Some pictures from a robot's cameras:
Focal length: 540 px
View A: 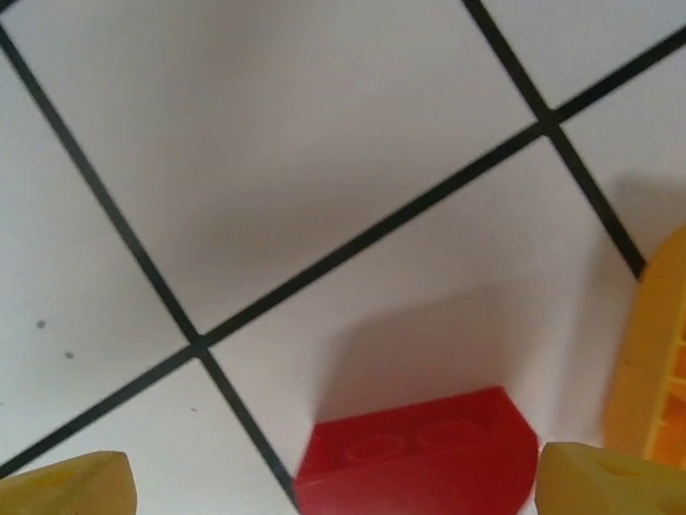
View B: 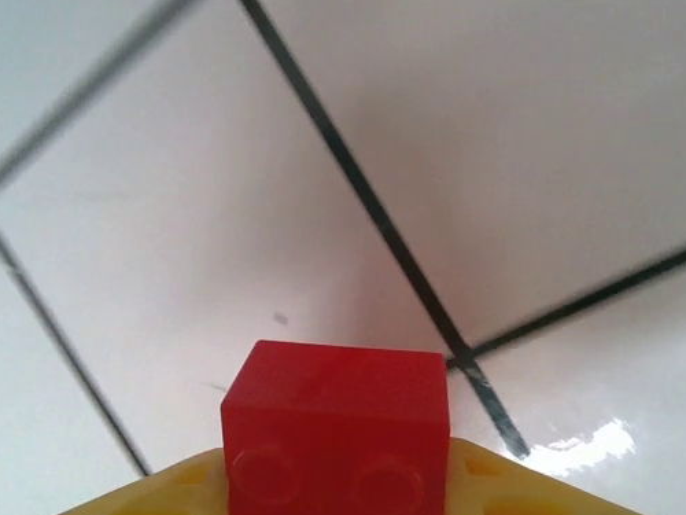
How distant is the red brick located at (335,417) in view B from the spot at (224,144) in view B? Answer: About 0.085 m.
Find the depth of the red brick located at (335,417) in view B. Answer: About 0.056 m.
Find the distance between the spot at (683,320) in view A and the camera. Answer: About 0.109 m.
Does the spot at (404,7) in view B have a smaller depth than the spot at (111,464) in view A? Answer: Nope.
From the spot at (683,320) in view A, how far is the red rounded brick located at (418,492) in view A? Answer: About 0.063 m.
